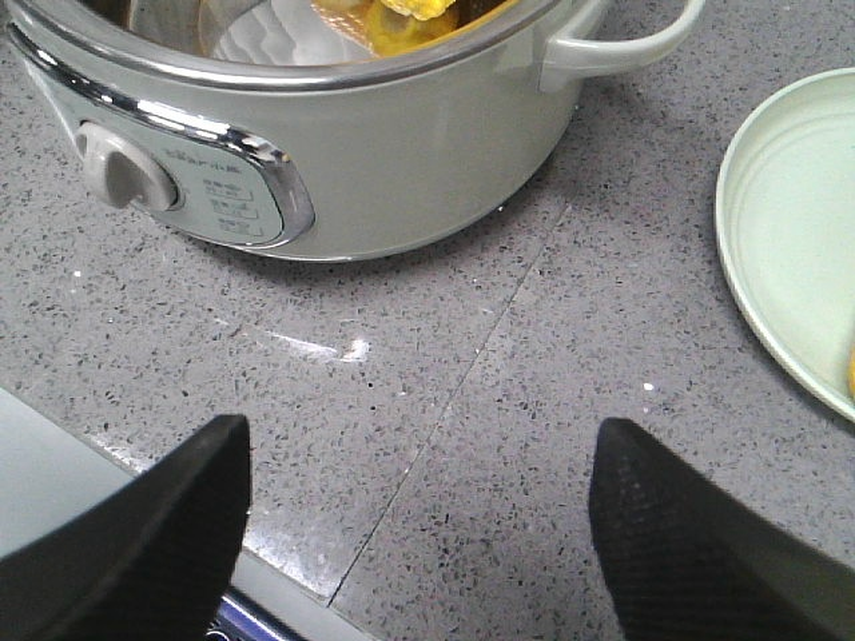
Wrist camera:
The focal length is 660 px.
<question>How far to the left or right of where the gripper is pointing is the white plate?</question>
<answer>It comes to 18.2 cm to the right.</answer>
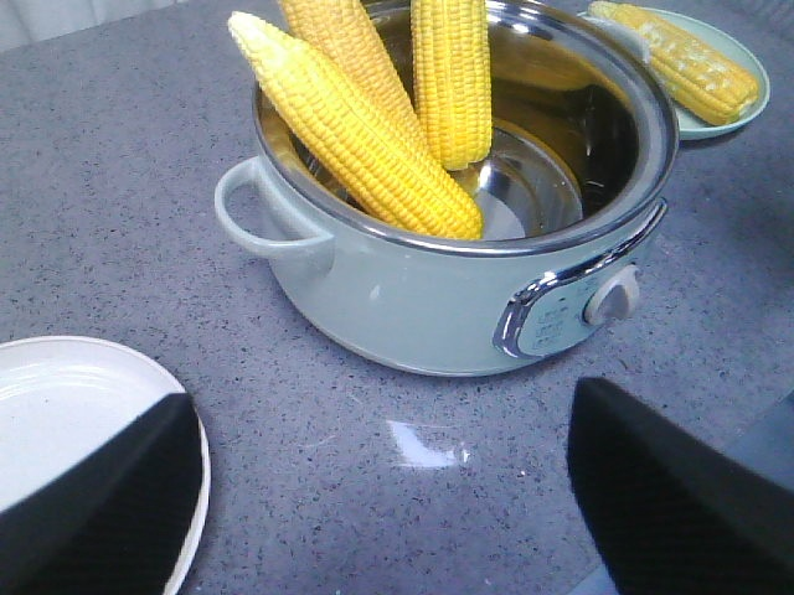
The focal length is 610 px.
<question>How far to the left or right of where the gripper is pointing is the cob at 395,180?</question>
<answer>It comes to 0.9 cm to the right.</answer>
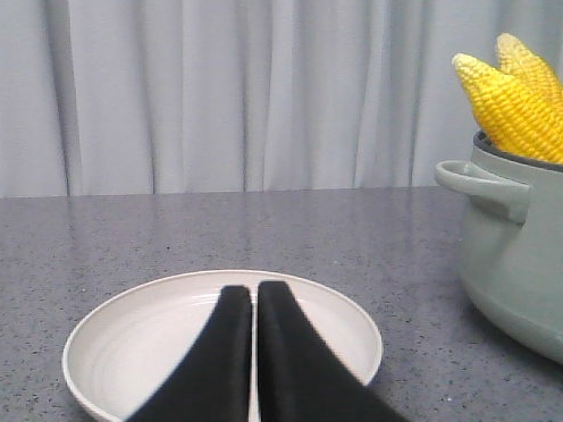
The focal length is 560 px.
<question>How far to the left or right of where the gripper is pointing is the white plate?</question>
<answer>It comes to 8.4 cm to the left.</answer>
